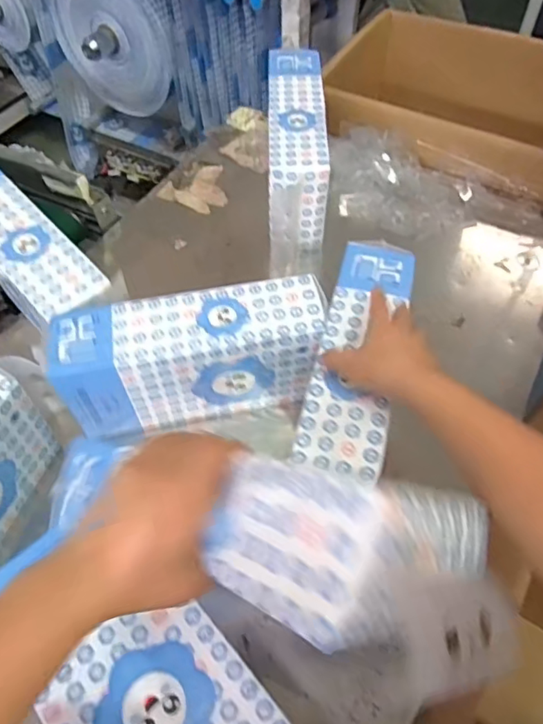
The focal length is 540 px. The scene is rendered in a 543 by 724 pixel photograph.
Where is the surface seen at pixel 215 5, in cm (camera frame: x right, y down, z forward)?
(-14.8, -94.9, 143.3)

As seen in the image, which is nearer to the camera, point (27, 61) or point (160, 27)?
point (160, 27)

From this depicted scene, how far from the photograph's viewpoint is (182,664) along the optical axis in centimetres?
48.3

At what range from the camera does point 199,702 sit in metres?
0.466

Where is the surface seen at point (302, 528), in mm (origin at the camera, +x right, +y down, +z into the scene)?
(18, 95, 305)

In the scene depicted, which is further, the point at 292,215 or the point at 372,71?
the point at 372,71

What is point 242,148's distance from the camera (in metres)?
1.044

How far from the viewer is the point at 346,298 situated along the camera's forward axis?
2.087ft

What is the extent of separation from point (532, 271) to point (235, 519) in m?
0.738

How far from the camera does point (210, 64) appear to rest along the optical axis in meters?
1.584

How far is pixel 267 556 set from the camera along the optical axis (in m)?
0.312

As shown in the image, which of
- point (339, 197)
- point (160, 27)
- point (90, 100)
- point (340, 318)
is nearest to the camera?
point (340, 318)

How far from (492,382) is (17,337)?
71.0 centimetres

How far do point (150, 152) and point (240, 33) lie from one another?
2.218 ft

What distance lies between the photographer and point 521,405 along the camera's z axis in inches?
28.38

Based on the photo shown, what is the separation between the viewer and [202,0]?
143.7 centimetres

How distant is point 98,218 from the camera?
2.970ft

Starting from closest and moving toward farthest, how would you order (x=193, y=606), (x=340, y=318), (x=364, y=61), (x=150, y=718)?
(x=150, y=718) < (x=193, y=606) < (x=340, y=318) < (x=364, y=61)

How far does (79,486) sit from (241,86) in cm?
143.9

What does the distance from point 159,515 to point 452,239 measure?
75.9 centimetres

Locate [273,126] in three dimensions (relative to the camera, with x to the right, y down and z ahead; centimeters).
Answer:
(0.4, -36.4, 83.2)

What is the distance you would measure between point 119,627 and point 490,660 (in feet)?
1.938

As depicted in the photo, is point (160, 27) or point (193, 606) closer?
point (193, 606)
